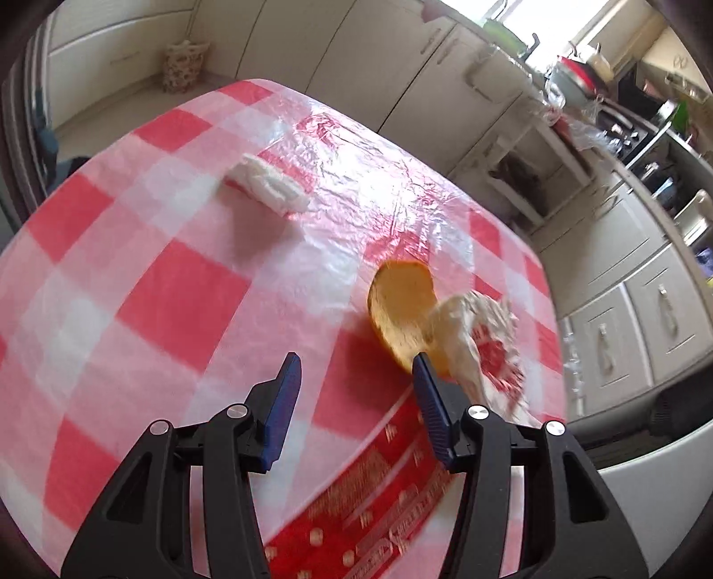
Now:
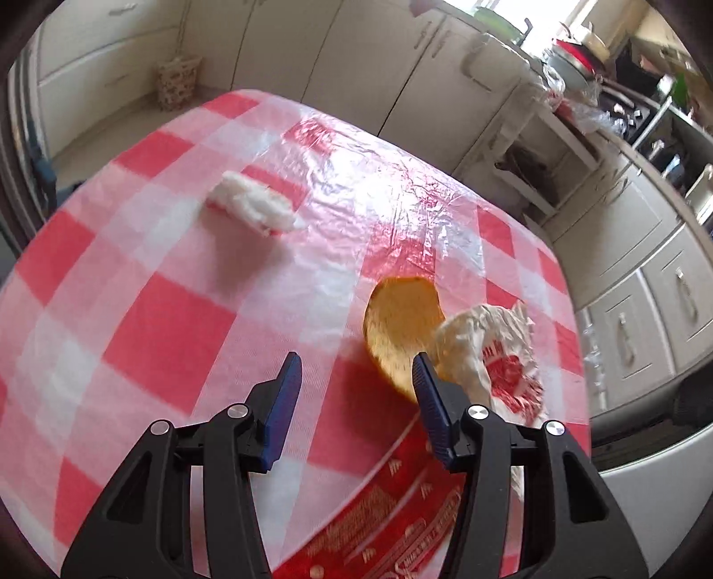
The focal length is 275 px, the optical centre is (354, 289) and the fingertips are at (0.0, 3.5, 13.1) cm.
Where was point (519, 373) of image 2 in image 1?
[503, 357]
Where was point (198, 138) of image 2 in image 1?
[216, 119]
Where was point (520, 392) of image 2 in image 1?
[503, 375]
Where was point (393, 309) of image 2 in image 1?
[393, 289]
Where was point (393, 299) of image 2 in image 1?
[393, 281]
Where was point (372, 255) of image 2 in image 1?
[373, 242]
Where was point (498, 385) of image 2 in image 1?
[484, 366]
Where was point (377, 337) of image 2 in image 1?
[379, 312]
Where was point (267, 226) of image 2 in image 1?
[284, 205]
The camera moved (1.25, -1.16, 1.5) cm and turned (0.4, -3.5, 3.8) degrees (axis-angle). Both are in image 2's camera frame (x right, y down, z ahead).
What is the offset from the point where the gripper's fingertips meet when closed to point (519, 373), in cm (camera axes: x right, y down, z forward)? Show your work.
In image 1: (503, 357)
Lens distortion: too large to triangulate
Depth by eye ~ 14.8 cm
Right of the camera ~ 10.6 cm
Down from the camera ~ 5.4 cm
From the fingertips = (right, down, depth) - fingertips = (10.6, 5.4, 14.8) - (0.0, 3.5, 13.1) = (10.6, 1.9, 1.7) cm
Between the fingers? no
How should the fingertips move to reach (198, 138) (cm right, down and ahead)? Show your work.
In image 1: (216, 119)
Lens distortion: noticeable, but triangulation still works here
With the camera's turn undone = (216, 119) rotated by (-0.4, 3.5, -3.8) degrees = (227, 135)
Shift in x = 227 - 198 = 29 px
Pixels from centre = 227 - 354 = -127 px
Depth = (focal length * move right - pixels from centre * move ahead) / shift = (275 * 1.25 - (-127) * 1.5) / 29 = (343.75 - (-190.5)) / 29 = 534.25 / 29 = 18.4 cm
Right of the camera ~ -13.6 cm
Down from the camera ~ -13.2 cm
From the fingertips = (right, down, depth) - fingertips = (-13.6, -13.2, 18.4) - (0.0, 3.5, 13.1) = (-13.6, -16.7, 5.3) cm
Between the fingers? no
